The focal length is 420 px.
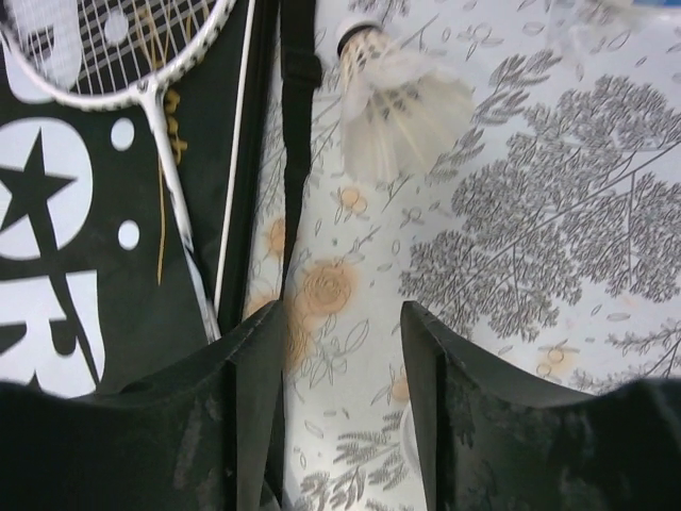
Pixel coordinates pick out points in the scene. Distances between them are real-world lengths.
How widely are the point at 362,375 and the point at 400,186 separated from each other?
103 millimetres

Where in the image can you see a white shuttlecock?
(399, 96)

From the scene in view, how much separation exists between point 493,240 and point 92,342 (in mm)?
244

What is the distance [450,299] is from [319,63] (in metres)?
0.15

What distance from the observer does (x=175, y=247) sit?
0.792ft

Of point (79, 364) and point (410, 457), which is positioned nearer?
point (410, 457)

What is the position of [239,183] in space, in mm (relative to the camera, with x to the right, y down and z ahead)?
(-57, -42, 229)

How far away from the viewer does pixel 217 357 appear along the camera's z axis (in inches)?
3.65

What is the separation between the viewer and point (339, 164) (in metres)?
0.23

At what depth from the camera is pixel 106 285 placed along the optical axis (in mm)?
255

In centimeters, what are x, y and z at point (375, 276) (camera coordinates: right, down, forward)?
(1.6, 0.9, 22.3)

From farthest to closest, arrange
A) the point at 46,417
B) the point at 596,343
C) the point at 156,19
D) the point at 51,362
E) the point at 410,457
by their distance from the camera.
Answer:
the point at 51,362 → the point at 156,19 → the point at 410,457 → the point at 596,343 → the point at 46,417

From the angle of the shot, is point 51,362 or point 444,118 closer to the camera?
point 444,118

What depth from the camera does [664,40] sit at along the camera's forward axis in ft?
0.62

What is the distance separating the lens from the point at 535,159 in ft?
0.66

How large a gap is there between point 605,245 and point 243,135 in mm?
191

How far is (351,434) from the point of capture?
22.5cm

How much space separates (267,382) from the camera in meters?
0.12
